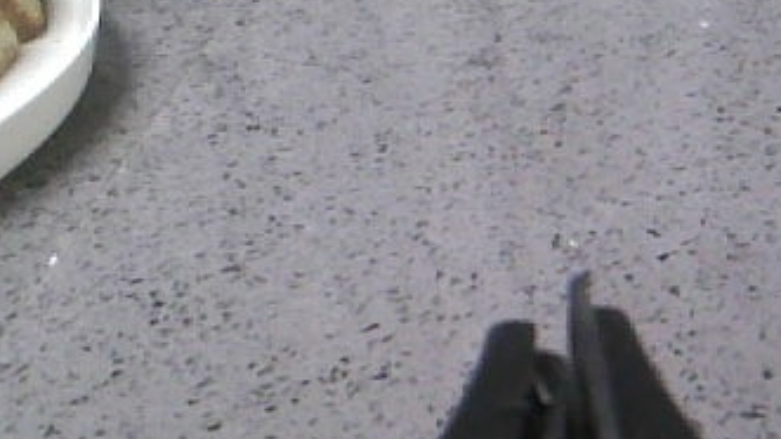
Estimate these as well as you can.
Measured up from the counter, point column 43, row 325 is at 0 centimetres.
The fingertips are 7 centimetres off the counter.
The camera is 15 centimetres above the counter.
